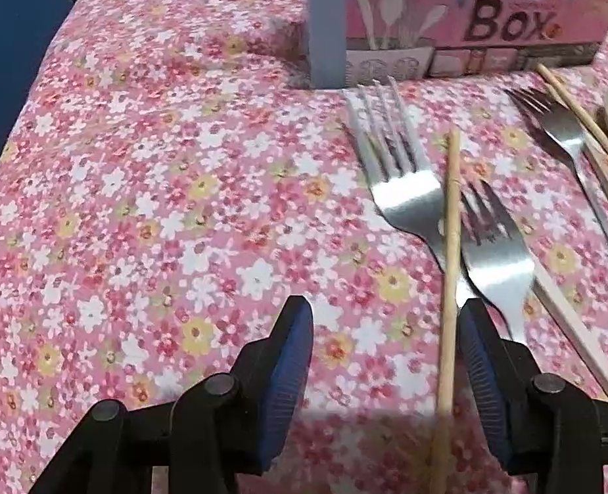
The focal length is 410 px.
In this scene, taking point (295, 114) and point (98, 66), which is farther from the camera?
point (98, 66)

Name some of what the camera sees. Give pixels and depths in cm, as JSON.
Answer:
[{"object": "chopstick", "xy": [449, 293], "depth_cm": 13.0}, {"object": "forks", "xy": [399, 175], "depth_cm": 15.4}]

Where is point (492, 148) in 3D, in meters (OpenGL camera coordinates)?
(0.081, 0.042, -0.157)

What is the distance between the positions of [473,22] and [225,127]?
12.5 centimetres

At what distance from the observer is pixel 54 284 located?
15.0cm

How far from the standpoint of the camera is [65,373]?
132 millimetres

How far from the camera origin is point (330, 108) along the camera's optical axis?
176 mm

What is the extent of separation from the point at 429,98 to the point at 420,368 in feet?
0.406

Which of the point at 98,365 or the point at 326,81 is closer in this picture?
the point at 98,365

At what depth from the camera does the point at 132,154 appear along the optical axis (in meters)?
0.177

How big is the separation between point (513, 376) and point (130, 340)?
0.123 metres

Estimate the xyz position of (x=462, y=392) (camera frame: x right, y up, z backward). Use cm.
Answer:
(4.8, -4.7, -11.5)

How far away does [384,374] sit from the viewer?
121mm

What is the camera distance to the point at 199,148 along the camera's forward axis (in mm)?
175

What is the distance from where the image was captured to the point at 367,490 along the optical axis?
0.345ft

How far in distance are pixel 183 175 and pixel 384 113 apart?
0.305ft

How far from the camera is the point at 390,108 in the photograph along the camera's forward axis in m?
0.173

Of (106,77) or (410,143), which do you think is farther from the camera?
(106,77)
